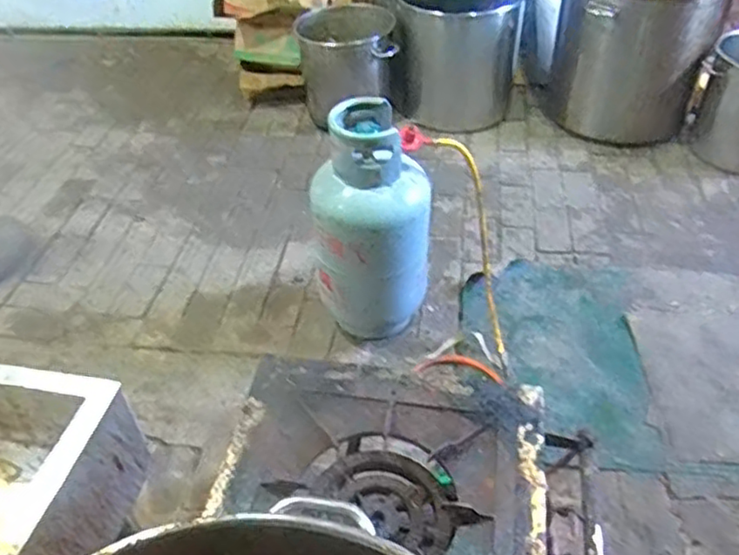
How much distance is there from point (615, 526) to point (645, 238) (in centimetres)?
108.8

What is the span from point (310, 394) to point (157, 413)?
68.4 centimetres

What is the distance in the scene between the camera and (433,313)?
2059 mm

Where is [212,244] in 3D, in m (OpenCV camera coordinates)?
(-0.565, -0.117, 2.367)

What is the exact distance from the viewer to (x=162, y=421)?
1.792 meters

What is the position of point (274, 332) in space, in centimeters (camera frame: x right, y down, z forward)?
(-29.1, 16.9, 201.0)

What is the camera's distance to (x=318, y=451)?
4.195ft

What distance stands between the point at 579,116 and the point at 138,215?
183.6 cm

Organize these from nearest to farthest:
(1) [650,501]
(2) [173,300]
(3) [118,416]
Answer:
(3) [118,416]
(1) [650,501]
(2) [173,300]

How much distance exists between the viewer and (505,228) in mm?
2352

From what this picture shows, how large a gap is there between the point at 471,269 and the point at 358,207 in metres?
0.666

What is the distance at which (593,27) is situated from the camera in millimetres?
2600

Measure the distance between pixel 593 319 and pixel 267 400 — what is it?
44.63 inches

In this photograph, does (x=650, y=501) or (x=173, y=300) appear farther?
(x=173, y=300)

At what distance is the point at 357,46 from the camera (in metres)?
2.655

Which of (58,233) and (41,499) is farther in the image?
(58,233)

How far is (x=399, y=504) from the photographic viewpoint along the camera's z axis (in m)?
1.242

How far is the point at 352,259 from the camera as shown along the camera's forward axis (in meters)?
1.727

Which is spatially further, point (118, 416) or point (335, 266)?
point (335, 266)

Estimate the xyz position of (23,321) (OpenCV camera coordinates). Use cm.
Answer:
(-111.9, 14.2, 213.2)

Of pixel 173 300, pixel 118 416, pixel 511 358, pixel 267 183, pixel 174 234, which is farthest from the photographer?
pixel 267 183

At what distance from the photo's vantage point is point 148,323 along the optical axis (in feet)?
6.820

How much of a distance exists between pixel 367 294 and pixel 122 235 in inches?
45.14
